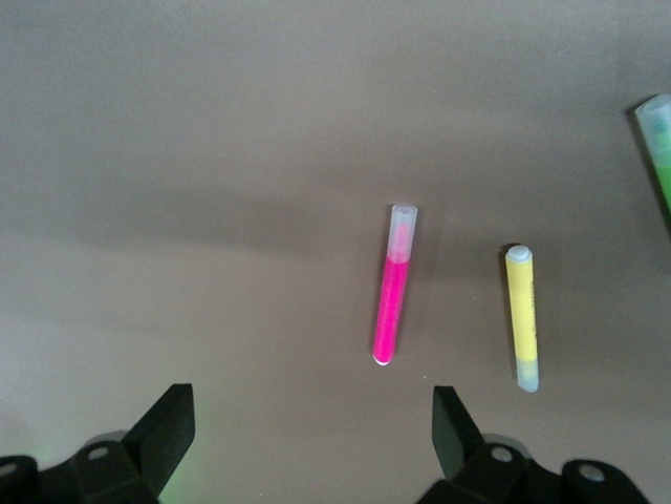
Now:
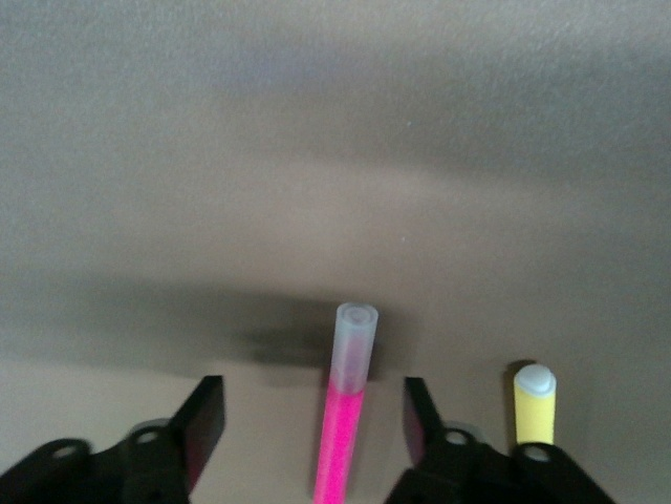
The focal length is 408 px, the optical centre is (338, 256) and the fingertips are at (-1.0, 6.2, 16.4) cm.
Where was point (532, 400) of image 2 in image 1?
[517, 266]
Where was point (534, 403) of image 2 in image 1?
[519, 269]
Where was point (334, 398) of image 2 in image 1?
[390, 266]
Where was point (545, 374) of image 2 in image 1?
[525, 249]
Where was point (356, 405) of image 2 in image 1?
[405, 271]
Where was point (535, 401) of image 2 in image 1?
[519, 266]
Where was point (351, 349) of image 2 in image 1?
[402, 232]
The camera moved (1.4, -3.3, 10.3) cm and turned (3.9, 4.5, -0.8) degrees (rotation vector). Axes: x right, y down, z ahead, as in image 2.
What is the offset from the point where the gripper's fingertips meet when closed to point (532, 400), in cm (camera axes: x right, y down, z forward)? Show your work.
Same point in image 1: (517, 266)
Lens distortion: small
Corrected for the turn = (517, 266) rotated by (-3.9, -4.5, 0.8) degrees = (480, 295)
Shift in y = 295 - 400 = -105 px
Pixels from centre = 295 - 256 = 39 px
Depth = (focal length * move down - pixels from centre * move ahead) / shift = (408 * (-3.3) - 39 * 10.3) / (-105) = (-1346.4 - 401.7) / (-105) = -1748.1 / (-105) = 16.6 cm
Right of the camera = (x - centre x) * depth / focal length = (532 - 338) * 16.6 / 408 = 7.9 cm
Down from the camera = (y - centre y) * depth / focal length = (400 - 256) * 16.6 / 408 = 5.9 cm
From the fingertips = (right, down, depth) - fingertips = (7.9, 5.9, 16.6) - (-1.0, 6.2, 16.4) = (8.9, -0.3, 0.2) cm
Is that point where the fingertips would close? no
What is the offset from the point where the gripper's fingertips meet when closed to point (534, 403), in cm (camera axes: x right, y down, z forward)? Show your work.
Same point in image 1: (519, 269)
Lens distortion: small
Corrected for the turn = (519, 269) rotated by (-3.9, -4.5, 0.8) degrees = (482, 298)
Shift in y = 298 - 403 = -105 px
Pixels from centre = 298 - 256 = 42 px
Depth = (focal length * move down - pixels from centre * move ahead) / shift = (408 * (-3.3) - 42 * 10.3) / (-105) = (-1346.4 - 432.6) / (-105) = -1779 / (-105) = 16.9 cm
Right of the camera: about 8.3 cm
Down from the camera: about 6.2 cm
From the fingertips = (right, down, depth) - fingertips = (8.3, 6.2, 16.9) - (-1.0, 6.2, 16.4) = (9.3, 0.0, 0.5) cm
Is that point where the fingertips would close? no
